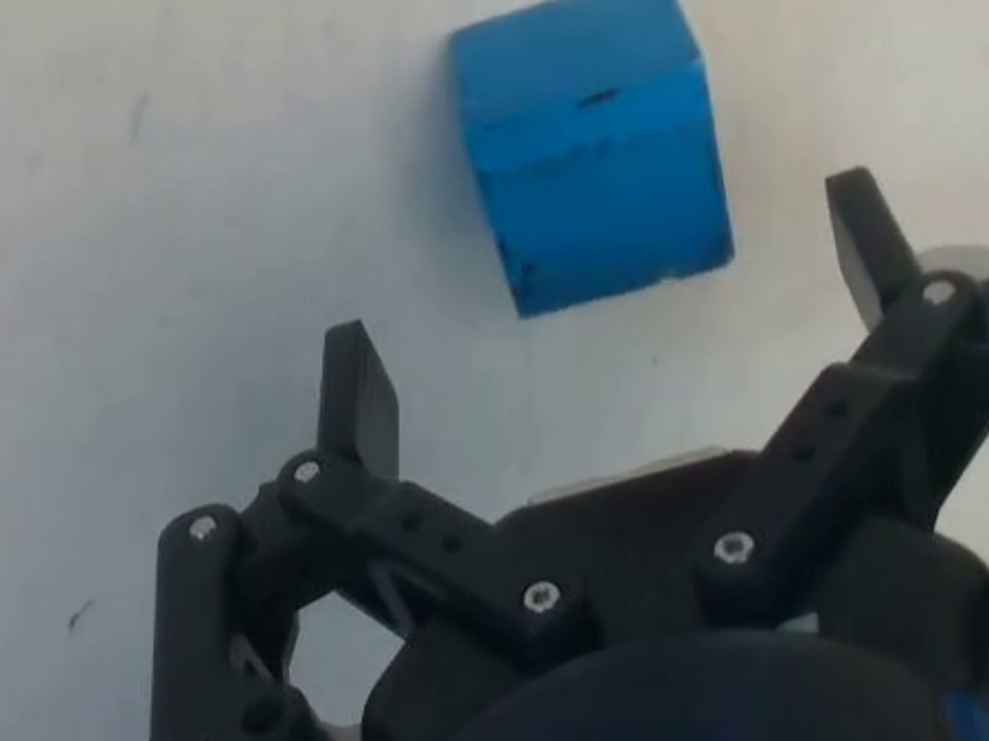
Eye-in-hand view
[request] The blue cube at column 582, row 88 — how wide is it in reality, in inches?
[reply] I'd put it at 2 in.
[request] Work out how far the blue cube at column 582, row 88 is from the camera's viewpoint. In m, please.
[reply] It's about 0.27 m away.
